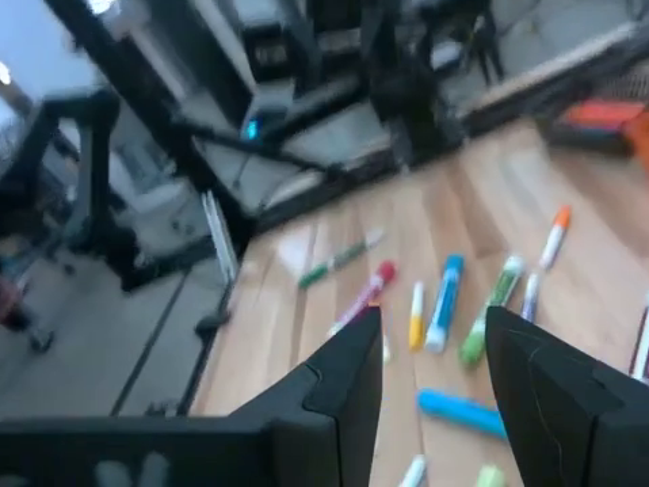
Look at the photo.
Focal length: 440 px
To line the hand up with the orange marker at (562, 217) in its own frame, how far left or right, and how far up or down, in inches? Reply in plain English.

In the gripper frame, pointing the fingers straight at the orange marker at (562, 217) calls for a shift of 6.6 in right and 3.1 in down.

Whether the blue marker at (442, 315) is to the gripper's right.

yes

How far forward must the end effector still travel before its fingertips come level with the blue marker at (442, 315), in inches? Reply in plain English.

Along where the gripper points, the separation between its tips and the blue marker at (442, 315) is 10.7 in.

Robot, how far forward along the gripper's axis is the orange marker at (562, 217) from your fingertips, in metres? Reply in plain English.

The gripper's remaining advance to be level with the orange marker at (562, 217) is 0.343 m.

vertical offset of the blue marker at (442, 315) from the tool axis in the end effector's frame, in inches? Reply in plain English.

The up/down offset of the blue marker at (442, 315) from the tool axis, in the gripper's frame, is 6.1 in down.

